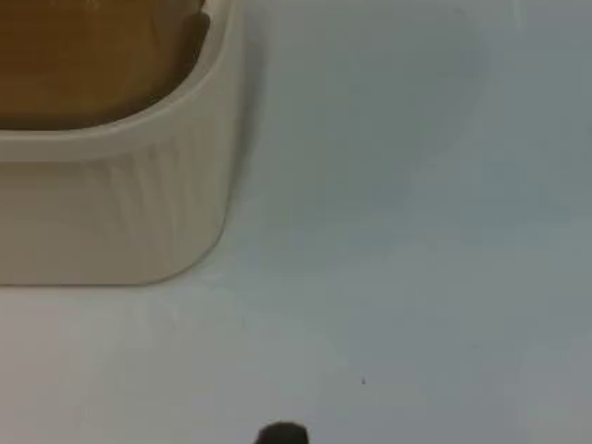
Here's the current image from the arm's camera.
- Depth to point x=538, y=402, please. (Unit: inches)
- 16.6 inches.
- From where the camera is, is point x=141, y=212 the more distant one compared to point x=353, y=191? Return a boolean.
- False
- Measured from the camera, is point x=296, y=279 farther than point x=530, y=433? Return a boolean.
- True
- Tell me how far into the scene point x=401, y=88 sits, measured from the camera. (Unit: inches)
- 23.6 inches.
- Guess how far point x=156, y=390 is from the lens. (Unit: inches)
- 17.4 inches.
